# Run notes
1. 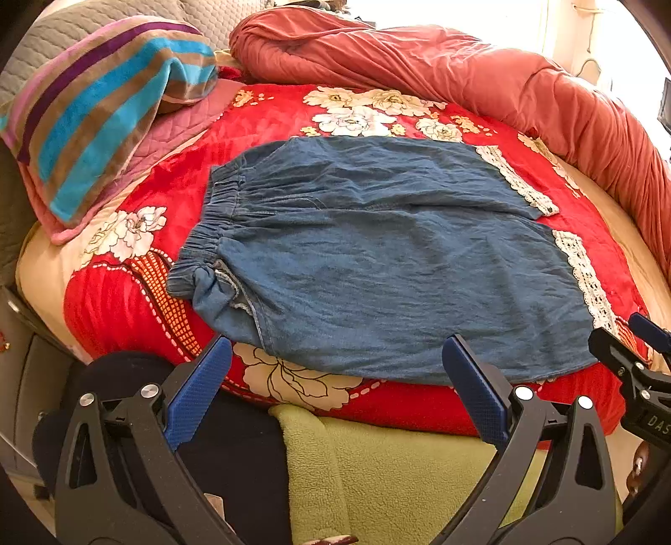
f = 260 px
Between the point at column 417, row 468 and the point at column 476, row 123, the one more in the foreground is the point at column 417, row 468.
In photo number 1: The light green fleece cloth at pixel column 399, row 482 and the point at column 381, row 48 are 32.8 inches apart.
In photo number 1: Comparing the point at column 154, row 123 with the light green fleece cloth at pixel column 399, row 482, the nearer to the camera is the light green fleece cloth at pixel column 399, row 482.
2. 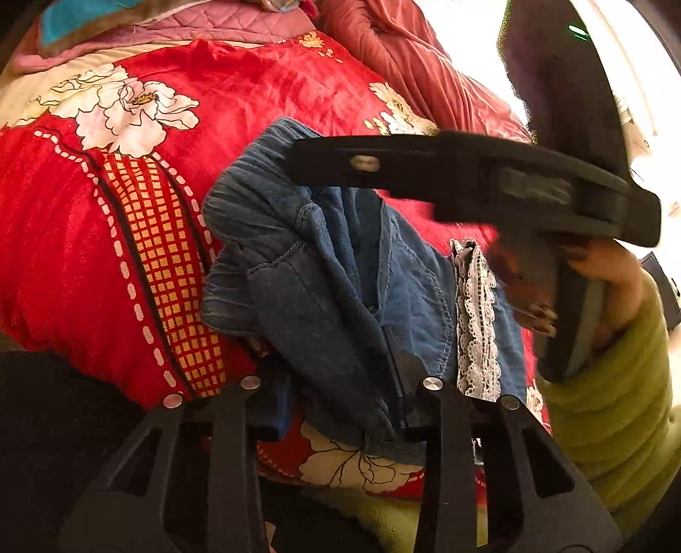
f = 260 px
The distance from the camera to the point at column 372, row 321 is 3.4 inches.
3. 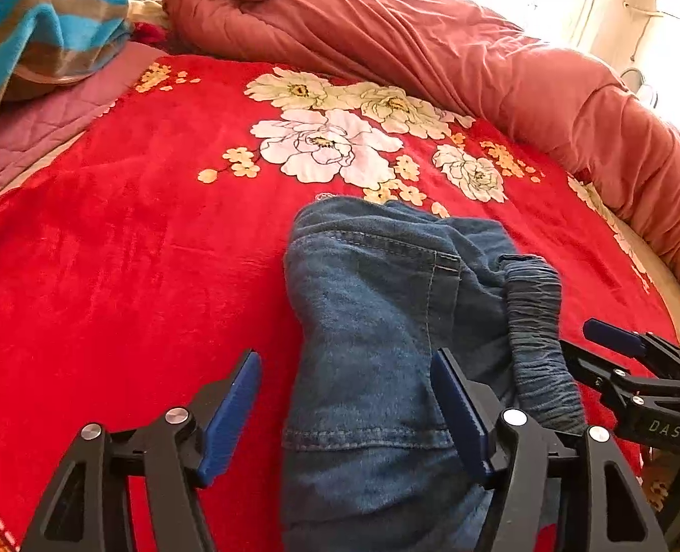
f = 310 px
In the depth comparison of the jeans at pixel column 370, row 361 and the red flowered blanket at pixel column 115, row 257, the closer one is the jeans.
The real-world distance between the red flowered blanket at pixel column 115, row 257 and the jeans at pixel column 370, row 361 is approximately 6.8 inches.
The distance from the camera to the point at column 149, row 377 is 5.2 inches.
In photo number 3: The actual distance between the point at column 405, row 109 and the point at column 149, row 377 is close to 17.7 inches.
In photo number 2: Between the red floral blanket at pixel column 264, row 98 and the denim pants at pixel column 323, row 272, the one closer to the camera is the denim pants.
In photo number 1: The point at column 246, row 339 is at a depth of 6.8 inches.
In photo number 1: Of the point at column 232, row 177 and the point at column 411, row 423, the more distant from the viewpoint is the point at column 232, row 177.
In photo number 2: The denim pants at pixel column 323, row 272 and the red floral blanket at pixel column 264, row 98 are 8.6 inches apart.
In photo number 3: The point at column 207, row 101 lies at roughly 12.8 inches from the camera.
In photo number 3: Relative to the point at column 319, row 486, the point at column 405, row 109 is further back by 12.8 inches.
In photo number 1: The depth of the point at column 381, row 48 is 19.9 inches.
